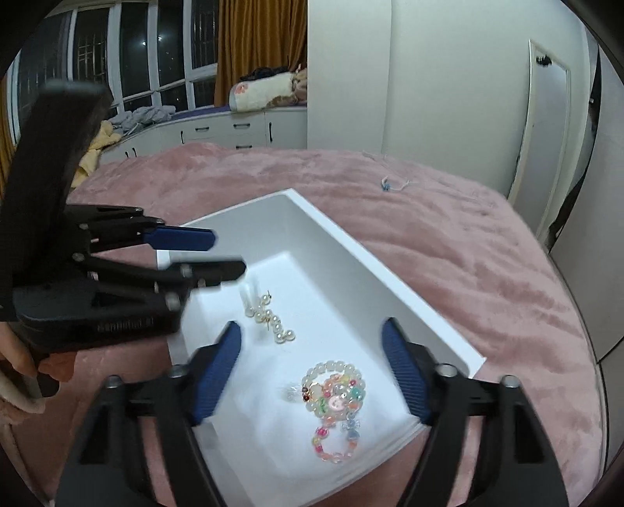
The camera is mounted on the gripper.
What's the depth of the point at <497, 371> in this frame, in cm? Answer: Somewhere near 18.6 cm.
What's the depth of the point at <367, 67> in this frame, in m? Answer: I'd say 0.819 m.
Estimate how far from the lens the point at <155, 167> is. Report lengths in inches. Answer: That's 20.7 in.
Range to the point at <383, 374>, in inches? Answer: Its depth is about 8.6 in.
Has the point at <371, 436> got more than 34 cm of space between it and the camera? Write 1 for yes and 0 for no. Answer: 0
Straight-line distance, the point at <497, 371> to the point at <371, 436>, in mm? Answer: It comes to 159 mm.
